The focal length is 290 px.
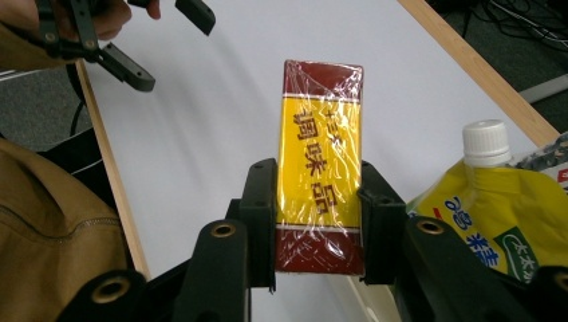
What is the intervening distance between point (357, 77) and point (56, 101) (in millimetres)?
1465

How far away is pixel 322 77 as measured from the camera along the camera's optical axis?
0.10 meters

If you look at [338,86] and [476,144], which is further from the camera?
[476,144]

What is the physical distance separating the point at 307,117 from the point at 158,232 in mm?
274

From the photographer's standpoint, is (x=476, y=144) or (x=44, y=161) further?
(x=44, y=161)

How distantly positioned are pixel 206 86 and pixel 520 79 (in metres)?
1.63

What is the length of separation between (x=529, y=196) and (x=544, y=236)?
1.9cm

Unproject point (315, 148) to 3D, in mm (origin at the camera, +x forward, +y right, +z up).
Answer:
(91, 10, 4)

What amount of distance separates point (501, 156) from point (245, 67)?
1.120ft

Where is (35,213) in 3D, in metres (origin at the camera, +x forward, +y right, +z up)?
(0.309, -0.265, -0.057)

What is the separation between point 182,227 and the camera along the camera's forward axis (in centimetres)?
31.5

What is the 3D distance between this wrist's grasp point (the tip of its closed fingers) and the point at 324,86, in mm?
36

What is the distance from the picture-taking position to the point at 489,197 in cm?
15.6

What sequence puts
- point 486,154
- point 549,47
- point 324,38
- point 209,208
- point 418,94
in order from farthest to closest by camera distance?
1. point 549,47
2. point 324,38
3. point 418,94
4. point 209,208
5. point 486,154

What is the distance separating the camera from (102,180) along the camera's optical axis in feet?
1.27

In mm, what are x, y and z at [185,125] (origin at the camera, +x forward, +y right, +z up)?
(369, -124, 45)

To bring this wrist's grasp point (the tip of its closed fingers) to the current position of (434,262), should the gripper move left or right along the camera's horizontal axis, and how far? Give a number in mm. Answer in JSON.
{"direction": "right", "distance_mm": 22}

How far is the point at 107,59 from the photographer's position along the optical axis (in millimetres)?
220

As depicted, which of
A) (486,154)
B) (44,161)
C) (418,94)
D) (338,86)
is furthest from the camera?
(418,94)

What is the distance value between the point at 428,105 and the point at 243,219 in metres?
0.41

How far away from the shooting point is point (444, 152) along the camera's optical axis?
1.255 feet

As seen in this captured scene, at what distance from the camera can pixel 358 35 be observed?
46.3 centimetres

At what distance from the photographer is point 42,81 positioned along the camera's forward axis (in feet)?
4.00

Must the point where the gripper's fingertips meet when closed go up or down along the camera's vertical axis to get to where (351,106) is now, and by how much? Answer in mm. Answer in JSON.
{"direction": "up", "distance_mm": 24}

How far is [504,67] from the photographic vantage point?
142.9 cm

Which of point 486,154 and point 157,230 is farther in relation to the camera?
point 157,230

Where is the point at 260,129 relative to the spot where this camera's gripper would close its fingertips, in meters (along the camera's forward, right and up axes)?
(0.262, -0.038, 0.047)
